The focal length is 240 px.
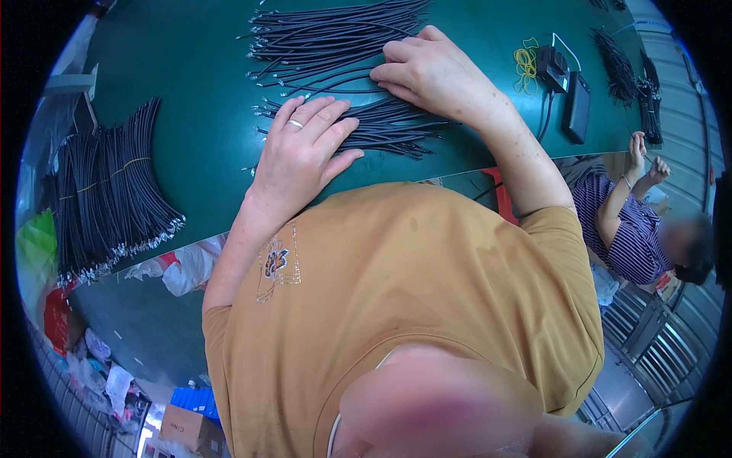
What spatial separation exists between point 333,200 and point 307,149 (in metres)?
0.070

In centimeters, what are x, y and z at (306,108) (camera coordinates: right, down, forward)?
(-7.6, -13.5, 22.3)

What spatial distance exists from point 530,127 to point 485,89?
0.660ft

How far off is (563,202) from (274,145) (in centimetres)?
37.9

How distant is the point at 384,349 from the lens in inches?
5.65

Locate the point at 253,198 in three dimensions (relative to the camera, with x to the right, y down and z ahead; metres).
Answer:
(-0.142, -0.039, 0.245)

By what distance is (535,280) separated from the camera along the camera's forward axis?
6.69 inches

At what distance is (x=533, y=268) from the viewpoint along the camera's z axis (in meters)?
0.182

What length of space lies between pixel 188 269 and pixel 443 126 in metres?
0.717

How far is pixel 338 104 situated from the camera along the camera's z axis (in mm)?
241

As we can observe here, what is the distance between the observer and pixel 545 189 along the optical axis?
24.8cm

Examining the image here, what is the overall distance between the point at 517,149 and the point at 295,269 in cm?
27.2

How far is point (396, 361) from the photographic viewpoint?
0.143 m

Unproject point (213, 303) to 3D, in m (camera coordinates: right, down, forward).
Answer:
(-0.237, 0.105, 0.271)

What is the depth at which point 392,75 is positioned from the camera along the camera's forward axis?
0.683 feet

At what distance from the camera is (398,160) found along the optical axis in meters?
0.306

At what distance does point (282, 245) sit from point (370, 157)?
0.526 ft

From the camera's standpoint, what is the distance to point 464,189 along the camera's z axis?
1.176 meters
